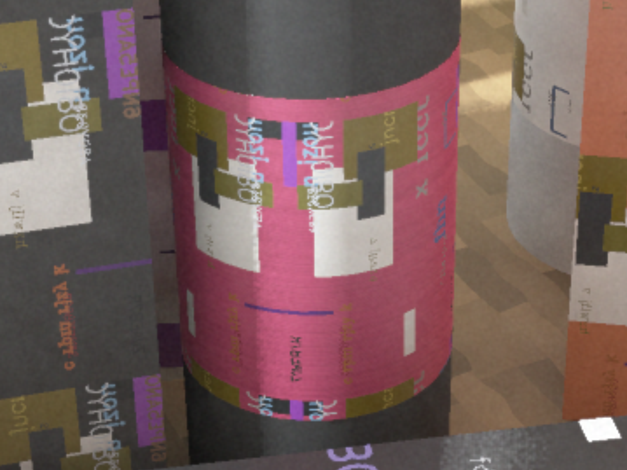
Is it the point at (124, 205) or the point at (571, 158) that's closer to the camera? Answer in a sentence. The nearer one is the point at (124, 205).
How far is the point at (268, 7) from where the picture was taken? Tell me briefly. 13.4 inches, roughly.
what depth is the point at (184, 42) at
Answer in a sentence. The point at (184, 42) sits about 14.0 inches away.
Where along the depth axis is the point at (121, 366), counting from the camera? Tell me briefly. Around 14.8 inches.
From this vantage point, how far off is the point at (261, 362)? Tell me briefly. 15.1 inches.
